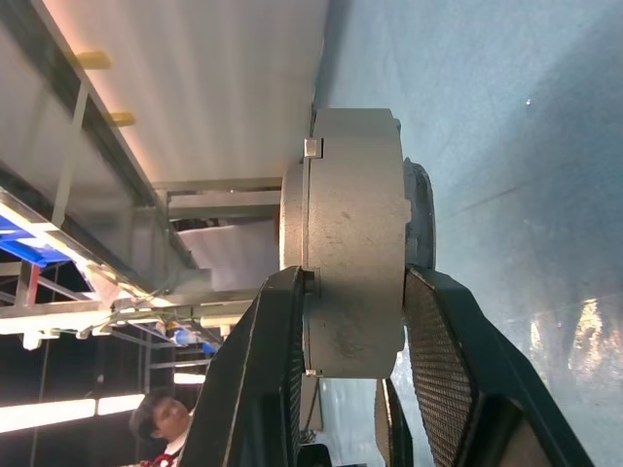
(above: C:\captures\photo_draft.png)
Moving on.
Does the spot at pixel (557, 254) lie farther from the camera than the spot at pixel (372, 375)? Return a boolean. True
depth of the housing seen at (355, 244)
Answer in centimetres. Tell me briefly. About 9.5 cm.
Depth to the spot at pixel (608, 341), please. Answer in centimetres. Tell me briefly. Somewhere near 14.2 cm.
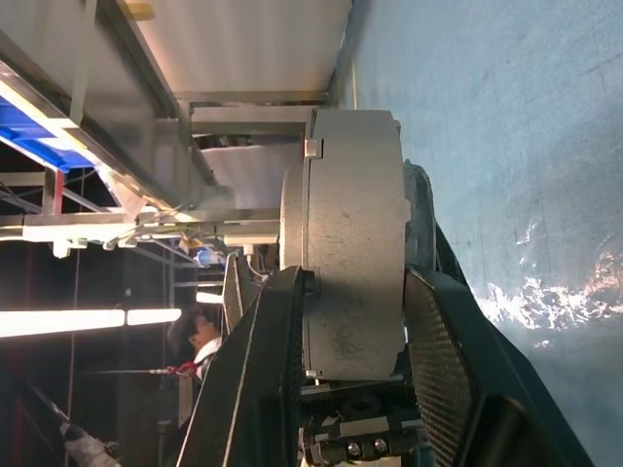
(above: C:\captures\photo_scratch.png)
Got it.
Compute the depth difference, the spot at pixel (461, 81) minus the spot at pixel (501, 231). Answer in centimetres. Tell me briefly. About 4.5 cm further away.
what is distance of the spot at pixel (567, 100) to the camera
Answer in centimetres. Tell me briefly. I'd estimate 18.6 cm.
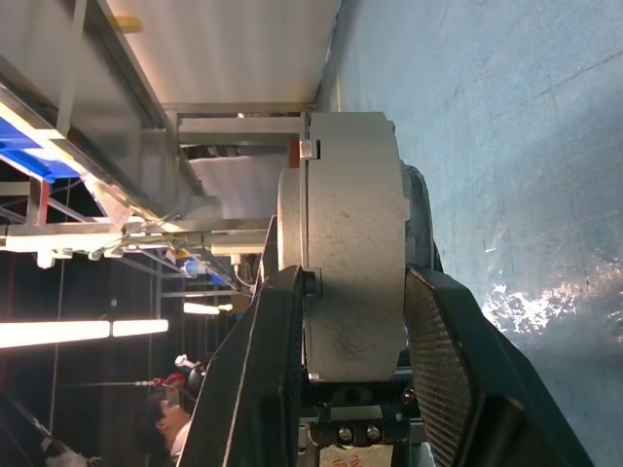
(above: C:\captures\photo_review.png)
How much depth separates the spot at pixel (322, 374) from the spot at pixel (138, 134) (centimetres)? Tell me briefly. It's 76.9 cm deeper.
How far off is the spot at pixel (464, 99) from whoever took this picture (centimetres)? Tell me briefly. The camera is 26.1 cm from the spot at pixel (464, 99).
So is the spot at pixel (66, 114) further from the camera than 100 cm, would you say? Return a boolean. False
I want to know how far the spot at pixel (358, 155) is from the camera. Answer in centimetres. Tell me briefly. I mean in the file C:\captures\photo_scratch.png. Looks like 10.1 cm.
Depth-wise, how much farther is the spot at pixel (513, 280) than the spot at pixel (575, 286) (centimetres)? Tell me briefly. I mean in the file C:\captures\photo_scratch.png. The spot at pixel (513, 280) sits 5.0 cm further back.
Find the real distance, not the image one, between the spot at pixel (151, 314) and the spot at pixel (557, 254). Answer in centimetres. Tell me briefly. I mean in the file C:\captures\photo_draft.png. It comes to 102.9 cm.
